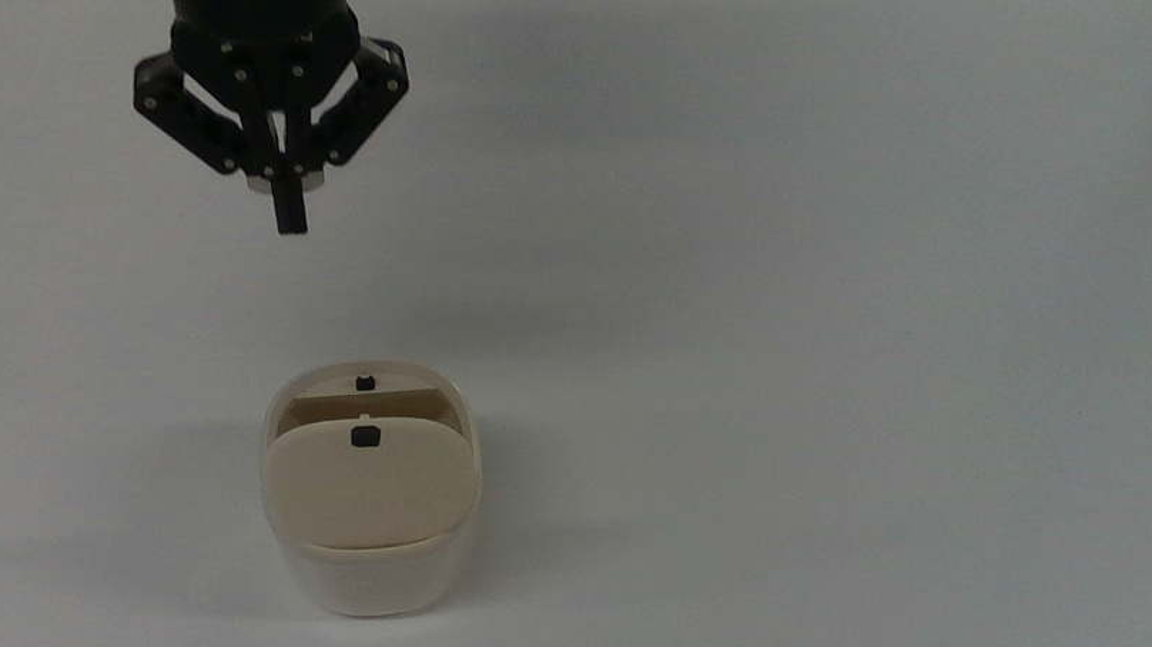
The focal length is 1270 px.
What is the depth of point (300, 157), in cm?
60.7
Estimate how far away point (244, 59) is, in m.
0.564
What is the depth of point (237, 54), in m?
0.562
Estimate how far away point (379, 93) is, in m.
0.585
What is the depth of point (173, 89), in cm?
58.0
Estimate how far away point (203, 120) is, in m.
0.597
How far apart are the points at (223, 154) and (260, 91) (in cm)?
3.9
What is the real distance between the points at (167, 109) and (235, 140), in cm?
4.2
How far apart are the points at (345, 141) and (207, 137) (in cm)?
6.4
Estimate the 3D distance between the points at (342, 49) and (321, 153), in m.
0.061
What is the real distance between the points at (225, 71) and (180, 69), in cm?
2.2
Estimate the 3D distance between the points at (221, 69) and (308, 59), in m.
0.039
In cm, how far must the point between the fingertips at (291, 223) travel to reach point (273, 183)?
3.7
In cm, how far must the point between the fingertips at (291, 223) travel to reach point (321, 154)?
5.2
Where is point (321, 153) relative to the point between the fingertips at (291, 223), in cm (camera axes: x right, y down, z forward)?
2.0, -2.7, -4.0
